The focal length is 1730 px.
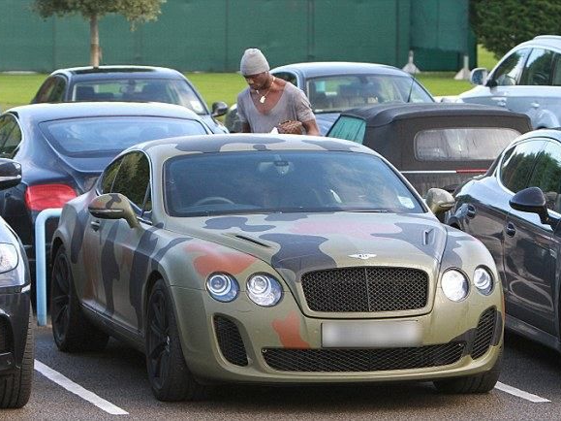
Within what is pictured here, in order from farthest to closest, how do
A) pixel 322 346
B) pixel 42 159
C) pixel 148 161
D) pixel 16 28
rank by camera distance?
pixel 16 28 > pixel 42 159 > pixel 148 161 > pixel 322 346

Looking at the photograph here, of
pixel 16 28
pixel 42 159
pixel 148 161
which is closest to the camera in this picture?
pixel 148 161

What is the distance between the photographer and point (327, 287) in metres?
8.35

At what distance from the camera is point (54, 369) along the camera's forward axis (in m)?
10.1

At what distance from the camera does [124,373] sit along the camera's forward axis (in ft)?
32.4

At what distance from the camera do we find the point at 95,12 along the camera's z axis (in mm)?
37003

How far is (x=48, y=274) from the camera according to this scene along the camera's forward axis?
1345 cm

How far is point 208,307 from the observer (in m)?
8.37

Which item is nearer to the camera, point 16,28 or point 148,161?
point 148,161

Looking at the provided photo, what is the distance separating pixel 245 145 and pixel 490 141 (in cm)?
433

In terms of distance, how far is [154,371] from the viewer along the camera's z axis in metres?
8.91

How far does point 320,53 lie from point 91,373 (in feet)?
156

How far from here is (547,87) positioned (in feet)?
63.0

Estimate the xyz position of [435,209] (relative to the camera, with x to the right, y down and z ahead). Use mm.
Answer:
(883, -8, 9843)

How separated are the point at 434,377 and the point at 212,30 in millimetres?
47561

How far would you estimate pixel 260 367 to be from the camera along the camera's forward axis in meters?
8.35

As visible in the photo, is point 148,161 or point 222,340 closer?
point 222,340

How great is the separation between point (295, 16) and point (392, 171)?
4700 cm

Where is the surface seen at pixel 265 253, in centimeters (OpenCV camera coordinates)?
(-7, 21, 849)

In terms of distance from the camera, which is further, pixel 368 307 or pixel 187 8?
pixel 187 8

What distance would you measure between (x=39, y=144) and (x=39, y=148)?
110 millimetres

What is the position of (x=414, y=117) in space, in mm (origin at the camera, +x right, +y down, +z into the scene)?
(1073, -743, 13874)

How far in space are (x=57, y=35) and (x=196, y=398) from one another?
4591 centimetres
